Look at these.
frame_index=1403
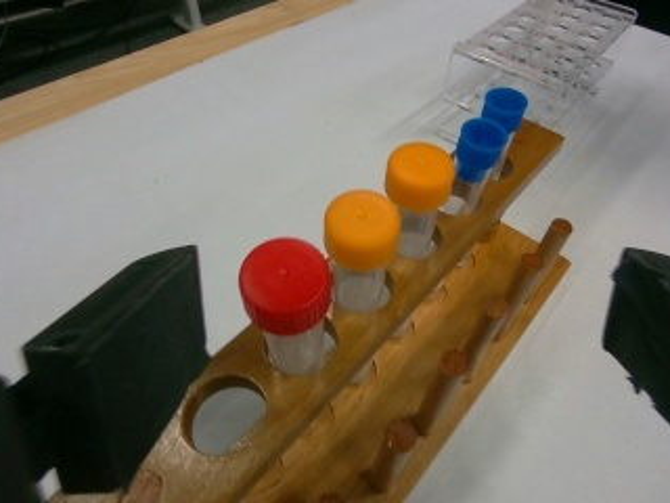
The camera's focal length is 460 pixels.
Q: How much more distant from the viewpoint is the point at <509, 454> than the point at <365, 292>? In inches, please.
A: 2.5
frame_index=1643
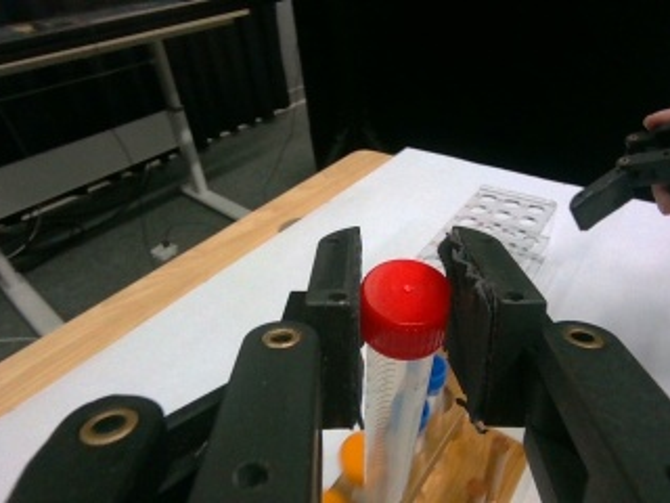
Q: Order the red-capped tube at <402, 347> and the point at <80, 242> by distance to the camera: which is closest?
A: red-capped tube at <402, 347>
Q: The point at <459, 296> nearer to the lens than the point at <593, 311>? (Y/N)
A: Y
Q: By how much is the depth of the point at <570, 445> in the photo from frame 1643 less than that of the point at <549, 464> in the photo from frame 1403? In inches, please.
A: 5.3
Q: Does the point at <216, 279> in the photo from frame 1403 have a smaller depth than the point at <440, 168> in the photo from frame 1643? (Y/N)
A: Y
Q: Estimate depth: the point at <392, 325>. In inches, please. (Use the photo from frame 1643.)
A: 3.3
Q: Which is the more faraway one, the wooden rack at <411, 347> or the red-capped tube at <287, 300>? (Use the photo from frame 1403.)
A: wooden rack
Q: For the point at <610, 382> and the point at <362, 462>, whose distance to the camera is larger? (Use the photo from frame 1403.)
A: point at <610, 382>
